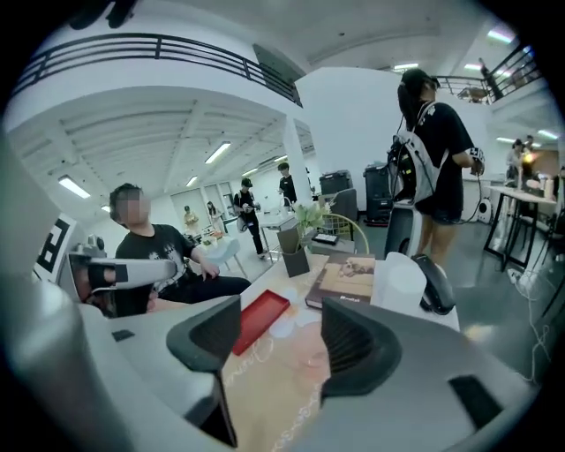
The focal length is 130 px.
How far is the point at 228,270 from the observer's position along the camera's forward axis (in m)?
2.465

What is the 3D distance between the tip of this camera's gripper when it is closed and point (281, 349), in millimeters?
245

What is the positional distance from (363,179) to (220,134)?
10.415 ft

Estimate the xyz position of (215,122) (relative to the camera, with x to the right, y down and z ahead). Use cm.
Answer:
(-123.1, -197.4, 191.3)

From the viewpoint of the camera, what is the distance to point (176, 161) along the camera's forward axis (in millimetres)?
2358

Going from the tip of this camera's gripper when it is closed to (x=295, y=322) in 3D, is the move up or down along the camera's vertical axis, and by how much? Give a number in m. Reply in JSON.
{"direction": "down", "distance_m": 0.181}

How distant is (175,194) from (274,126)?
13.860 ft

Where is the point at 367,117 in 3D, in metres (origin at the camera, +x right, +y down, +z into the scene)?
(1.649, -2.161, 1.868)

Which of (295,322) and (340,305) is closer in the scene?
(340,305)

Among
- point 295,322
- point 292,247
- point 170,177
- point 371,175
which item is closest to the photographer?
point 295,322

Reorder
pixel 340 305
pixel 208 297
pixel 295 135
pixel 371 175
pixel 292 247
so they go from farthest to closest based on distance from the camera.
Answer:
1. pixel 295 135
2. pixel 371 175
3. pixel 208 297
4. pixel 292 247
5. pixel 340 305

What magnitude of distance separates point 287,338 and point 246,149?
164.14 inches

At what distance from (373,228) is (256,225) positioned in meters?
2.117

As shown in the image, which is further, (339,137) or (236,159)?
(236,159)

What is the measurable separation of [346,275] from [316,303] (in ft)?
0.398

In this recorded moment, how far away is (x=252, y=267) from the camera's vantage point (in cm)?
241.1

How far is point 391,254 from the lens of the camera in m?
0.275

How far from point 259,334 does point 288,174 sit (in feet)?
8.812

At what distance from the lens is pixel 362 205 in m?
2.522

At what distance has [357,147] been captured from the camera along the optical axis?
2.201 m

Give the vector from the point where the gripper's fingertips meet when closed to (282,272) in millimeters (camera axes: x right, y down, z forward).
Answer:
(8, 119, 409)

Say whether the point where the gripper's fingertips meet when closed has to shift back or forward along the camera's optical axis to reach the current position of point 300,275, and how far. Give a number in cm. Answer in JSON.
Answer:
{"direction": "forward", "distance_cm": 36.0}

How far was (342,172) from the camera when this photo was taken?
2165 millimetres

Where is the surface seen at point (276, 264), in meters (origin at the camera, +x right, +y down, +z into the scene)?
(-0.026, 0.157, 0.580)

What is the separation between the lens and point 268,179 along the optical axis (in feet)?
17.490

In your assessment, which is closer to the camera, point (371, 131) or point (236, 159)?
point (371, 131)

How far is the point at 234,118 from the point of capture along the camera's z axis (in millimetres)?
2026
